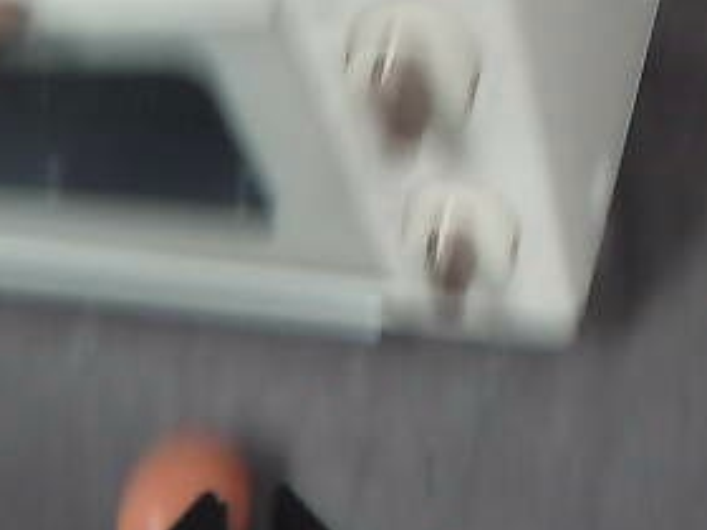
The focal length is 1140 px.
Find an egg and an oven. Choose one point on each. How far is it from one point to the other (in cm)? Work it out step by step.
Egg: at (167, 490), depth ~ 38.7 cm
Oven: at (167, 29), depth ~ 33.5 cm
Difference in the image plane ~ 14.7 cm
Depth difference = 38.7 - 33.5 = 5.2 cm
Straight-line distance = sqrt(difference in the image plane**2 + depth difference**2) = sqrt(14.7**2 + 5.2**2) = 15.6 cm
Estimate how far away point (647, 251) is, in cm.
43.2
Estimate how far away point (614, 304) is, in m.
0.422
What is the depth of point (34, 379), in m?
0.486
